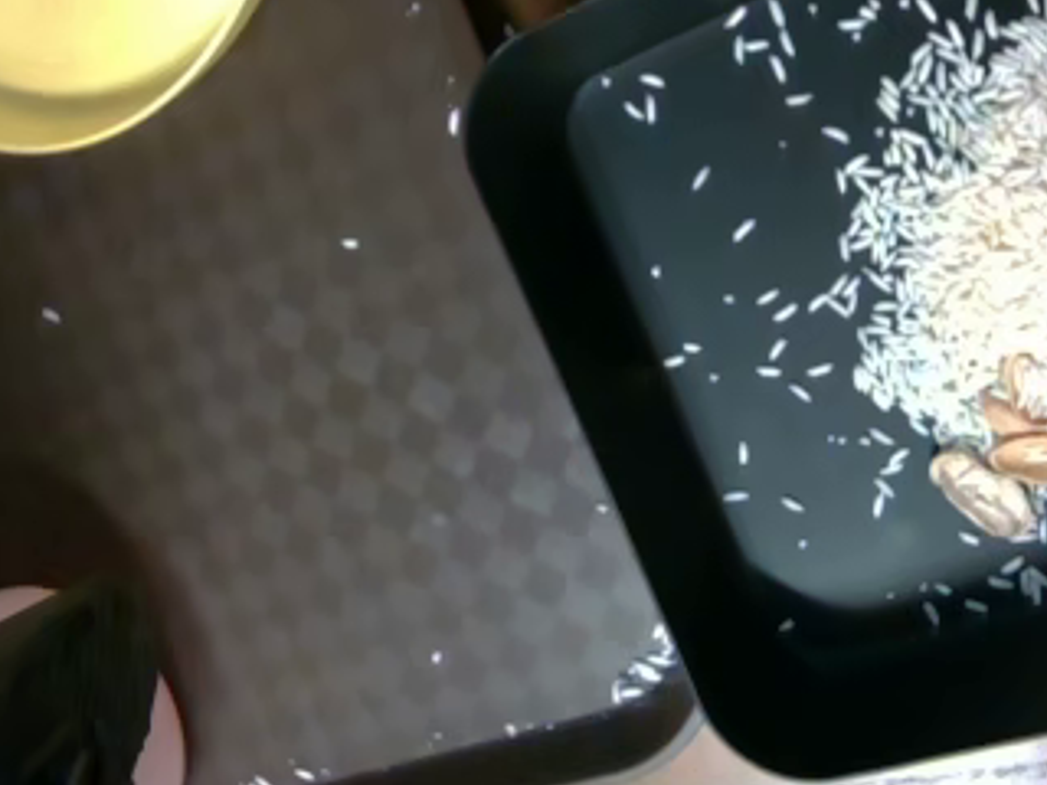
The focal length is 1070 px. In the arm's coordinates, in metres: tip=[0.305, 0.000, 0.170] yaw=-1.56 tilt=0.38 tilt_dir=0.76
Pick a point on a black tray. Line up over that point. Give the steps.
Black tray: at (855, 695)
Spot straight below the gripper: (855, 320)
Gap right in the image ≈ 0.005 m
Gap up in the image ≈ -0.096 m
Image right, in the arm's axes = (cos(yaw), sin(yaw)) = (cos(-1.56), sin(-1.56)) = (0.011, -1.000)
Image up, in the arm's axes = (-sin(yaw), cos(yaw)) = (1.000, 0.011)
Move = gap right × image right + gap up × image up = 0.005 × (0.011, -1.000) + (-0.096) × (1.000, 0.011) = (-0.096, -0.006) m
New position = tip + move = (0.305, 0.000) + (-0.096, -0.006) = (0.209, -0.006) m
Distance to move = √((-0.096)² + (-0.006)²) = 0.096 m
Lined up to begin with (within 0.02 m)? 0.096 ≥ 0.02, so no
